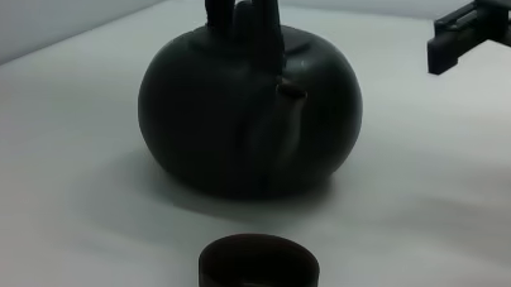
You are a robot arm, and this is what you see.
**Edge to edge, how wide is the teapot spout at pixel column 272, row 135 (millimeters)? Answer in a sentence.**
Side to side, the width of the teapot spout at pixel column 272, row 135 is about 27 mm.

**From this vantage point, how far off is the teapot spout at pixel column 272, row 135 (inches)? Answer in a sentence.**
Seen from the camera, the teapot spout at pixel column 272, row 135 lies at a depth of 15.3 in.

